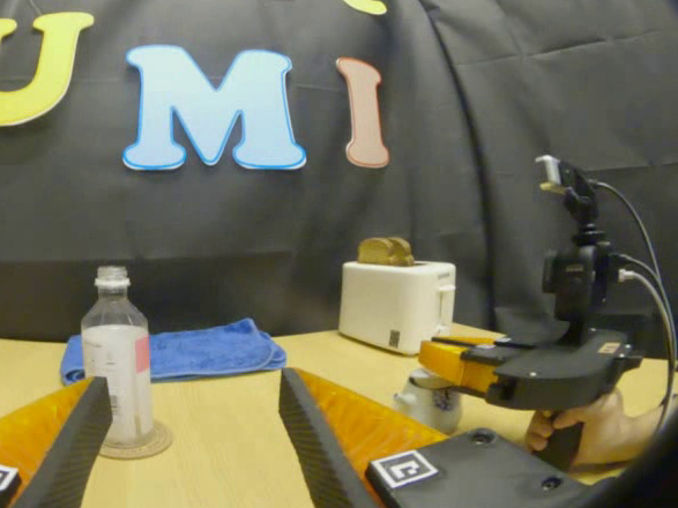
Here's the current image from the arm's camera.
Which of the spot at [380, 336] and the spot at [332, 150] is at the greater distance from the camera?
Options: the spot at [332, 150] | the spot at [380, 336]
the spot at [332, 150]
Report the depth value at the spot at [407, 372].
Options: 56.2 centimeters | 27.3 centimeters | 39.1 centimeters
56.2 centimeters
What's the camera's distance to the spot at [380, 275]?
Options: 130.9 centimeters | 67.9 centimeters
67.9 centimeters
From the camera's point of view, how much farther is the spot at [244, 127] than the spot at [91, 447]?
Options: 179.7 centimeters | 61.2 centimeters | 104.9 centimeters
61.2 centimeters
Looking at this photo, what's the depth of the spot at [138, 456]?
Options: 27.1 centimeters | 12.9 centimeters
27.1 centimeters
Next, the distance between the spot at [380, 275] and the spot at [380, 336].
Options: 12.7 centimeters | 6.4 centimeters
12.7 centimeters
